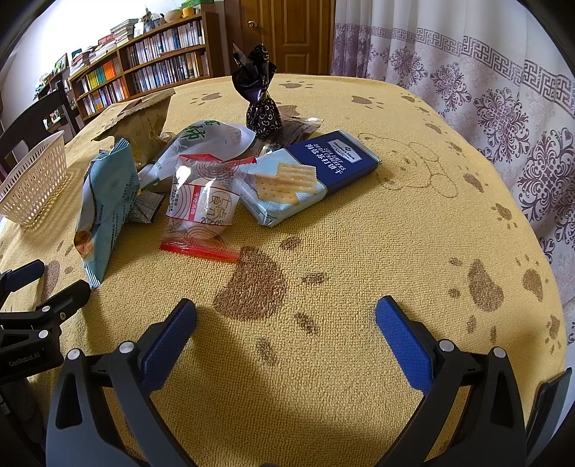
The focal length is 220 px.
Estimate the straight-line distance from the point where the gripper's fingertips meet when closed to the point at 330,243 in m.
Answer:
0.042

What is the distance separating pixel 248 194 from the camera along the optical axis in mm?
137

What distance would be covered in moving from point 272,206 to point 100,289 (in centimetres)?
13.9

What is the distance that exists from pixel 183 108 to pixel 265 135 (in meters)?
0.231

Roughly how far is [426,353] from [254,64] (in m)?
0.186

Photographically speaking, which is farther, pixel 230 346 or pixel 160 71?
pixel 160 71

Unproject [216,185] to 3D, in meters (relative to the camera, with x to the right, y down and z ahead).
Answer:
(-0.040, -0.030, 0.122)

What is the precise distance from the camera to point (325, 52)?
1.169m

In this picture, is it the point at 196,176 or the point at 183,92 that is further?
the point at 183,92

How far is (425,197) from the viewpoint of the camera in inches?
6.34

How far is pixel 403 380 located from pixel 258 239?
0.119m

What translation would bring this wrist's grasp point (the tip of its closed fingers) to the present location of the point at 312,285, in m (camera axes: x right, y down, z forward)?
(0.013, -0.010, -0.009)

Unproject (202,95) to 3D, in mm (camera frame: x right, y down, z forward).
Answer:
(-157, -266, 333)

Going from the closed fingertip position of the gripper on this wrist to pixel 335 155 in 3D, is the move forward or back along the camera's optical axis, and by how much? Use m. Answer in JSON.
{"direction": "forward", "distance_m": 0.035}

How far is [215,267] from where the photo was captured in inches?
5.03

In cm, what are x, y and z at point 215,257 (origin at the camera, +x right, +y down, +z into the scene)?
(-4.3, 1.3, 13.1)

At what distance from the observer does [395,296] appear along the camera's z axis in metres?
0.113

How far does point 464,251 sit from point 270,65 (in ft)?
0.651

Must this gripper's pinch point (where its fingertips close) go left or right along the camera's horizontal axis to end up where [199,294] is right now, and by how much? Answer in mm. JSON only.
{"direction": "left", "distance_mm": 50}

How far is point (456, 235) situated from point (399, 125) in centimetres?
18.7

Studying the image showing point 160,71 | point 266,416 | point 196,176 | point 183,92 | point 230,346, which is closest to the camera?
point 266,416

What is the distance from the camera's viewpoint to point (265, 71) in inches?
4.85

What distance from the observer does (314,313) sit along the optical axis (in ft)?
0.363

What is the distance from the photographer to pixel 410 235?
138 millimetres

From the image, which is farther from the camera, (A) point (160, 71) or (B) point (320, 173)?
(A) point (160, 71)

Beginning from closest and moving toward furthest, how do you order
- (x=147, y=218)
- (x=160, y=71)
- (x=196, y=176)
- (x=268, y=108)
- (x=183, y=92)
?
(x=196, y=176), (x=147, y=218), (x=268, y=108), (x=183, y=92), (x=160, y=71)

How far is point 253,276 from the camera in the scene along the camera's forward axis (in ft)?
0.407
